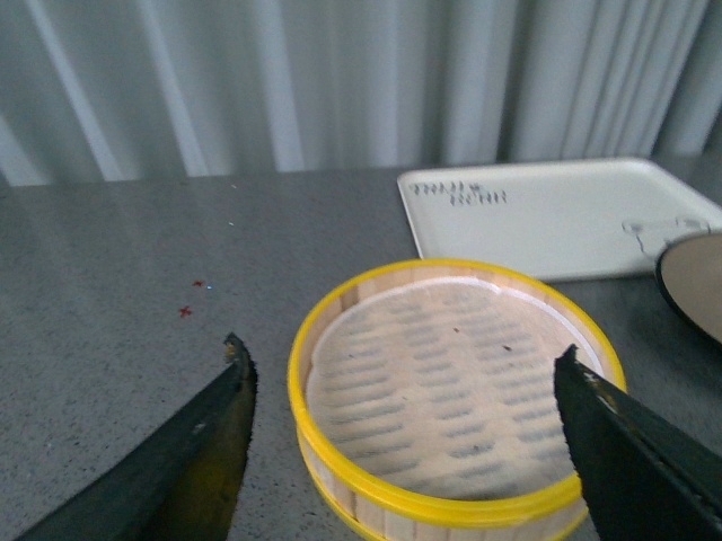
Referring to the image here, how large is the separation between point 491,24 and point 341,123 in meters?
0.247

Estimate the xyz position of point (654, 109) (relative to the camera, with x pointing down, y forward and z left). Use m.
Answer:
(-0.254, 0.675, -0.446)

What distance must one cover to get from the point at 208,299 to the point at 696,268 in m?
0.472

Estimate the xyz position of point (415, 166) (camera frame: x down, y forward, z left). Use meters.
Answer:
(-0.179, 0.726, -0.089)

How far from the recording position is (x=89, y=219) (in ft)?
2.095

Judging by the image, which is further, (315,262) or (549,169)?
(549,169)

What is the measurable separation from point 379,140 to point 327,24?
0.177 m

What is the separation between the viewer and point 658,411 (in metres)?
0.335

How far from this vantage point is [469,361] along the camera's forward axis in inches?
13.55

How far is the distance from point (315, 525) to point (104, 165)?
65.6cm

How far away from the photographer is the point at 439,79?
2.174 feet

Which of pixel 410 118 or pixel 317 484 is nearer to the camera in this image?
pixel 317 484

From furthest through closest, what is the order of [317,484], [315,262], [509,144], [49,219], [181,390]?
[509,144] → [49,219] → [315,262] → [181,390] → [317,484]

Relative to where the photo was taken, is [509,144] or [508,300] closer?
[508,300]

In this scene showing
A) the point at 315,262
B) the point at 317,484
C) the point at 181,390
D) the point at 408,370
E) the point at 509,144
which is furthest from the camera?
the point at 509,144

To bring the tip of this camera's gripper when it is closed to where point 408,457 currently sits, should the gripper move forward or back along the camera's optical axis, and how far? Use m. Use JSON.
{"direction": "forward", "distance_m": 0.179}

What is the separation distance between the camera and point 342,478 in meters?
0.243

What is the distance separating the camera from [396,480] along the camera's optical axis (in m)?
0.268

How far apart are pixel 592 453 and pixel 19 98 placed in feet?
2.731

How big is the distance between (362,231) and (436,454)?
13.12 inches

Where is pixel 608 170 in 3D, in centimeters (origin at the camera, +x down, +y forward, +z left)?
(-16.1, 67.6, -37.6)

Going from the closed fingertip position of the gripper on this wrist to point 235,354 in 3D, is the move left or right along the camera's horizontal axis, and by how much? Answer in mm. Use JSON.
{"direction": "left", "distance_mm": 45}

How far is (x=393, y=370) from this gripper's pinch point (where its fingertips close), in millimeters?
244

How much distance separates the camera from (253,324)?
1.427 ft

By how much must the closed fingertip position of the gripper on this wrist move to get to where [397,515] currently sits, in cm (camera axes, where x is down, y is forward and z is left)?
(10.4, 13.4, -1.1)

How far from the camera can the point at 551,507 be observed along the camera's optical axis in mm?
222

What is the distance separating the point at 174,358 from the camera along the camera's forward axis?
402mm
